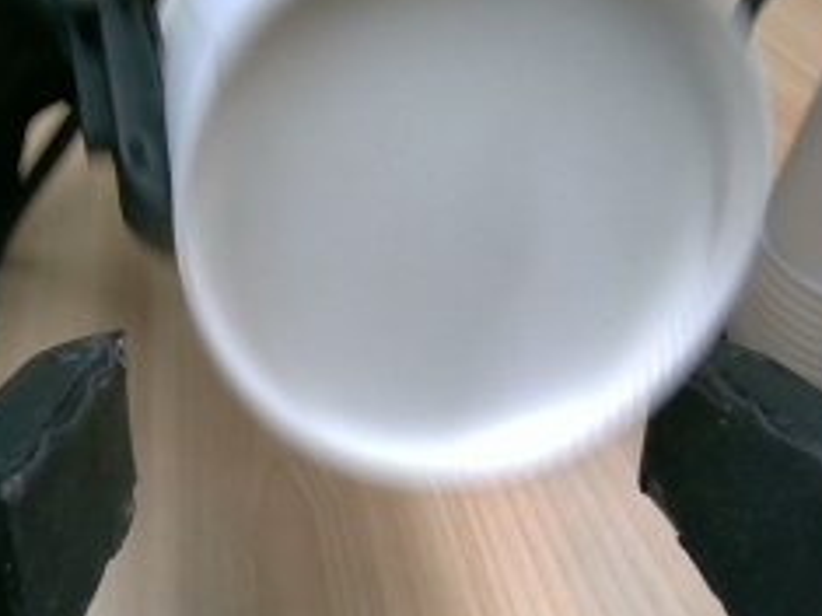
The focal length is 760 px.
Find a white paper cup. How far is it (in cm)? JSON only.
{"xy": [466, 96], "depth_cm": 8.6}
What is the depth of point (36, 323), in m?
0.353
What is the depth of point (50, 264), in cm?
38.0
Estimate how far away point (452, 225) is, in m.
0.093
